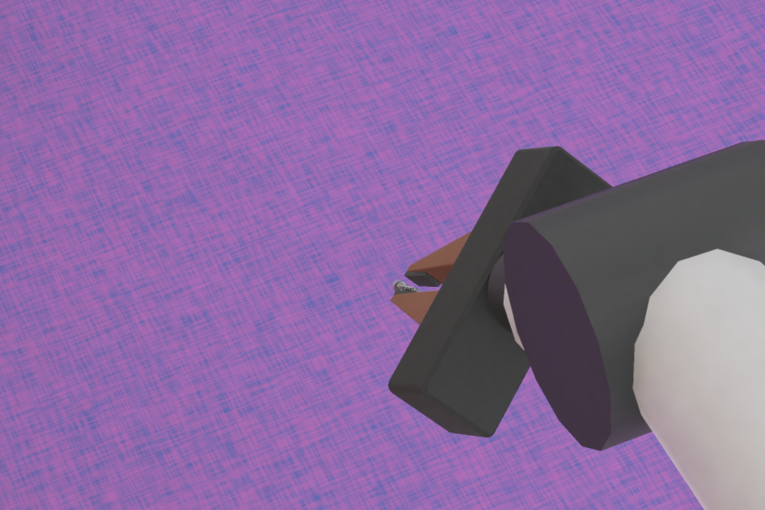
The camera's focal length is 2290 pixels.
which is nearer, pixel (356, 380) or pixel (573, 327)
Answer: Pixel (573, 327)
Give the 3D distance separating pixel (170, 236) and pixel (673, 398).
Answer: Approx. 152.1 cm
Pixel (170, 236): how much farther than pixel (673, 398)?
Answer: Approx. 148.6 cm
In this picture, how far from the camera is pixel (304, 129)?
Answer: Approx. 238.8 cm
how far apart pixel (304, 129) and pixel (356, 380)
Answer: Approx. 31.8 cm
